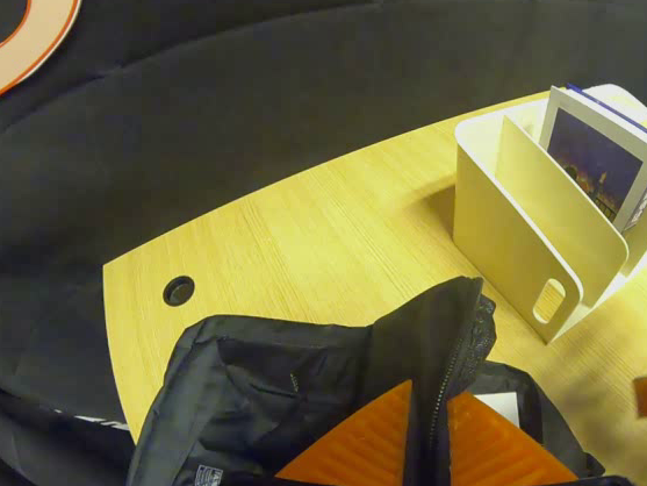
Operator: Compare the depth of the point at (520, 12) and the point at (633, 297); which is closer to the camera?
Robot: The point at (633, 297).
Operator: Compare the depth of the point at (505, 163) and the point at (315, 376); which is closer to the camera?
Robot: The point at (315, 376).
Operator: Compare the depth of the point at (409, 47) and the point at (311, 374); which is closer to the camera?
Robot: The point at (311, 374).
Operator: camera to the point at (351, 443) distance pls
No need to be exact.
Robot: Around 4 inches.
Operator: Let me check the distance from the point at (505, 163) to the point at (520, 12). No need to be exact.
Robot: Around 15 inches.
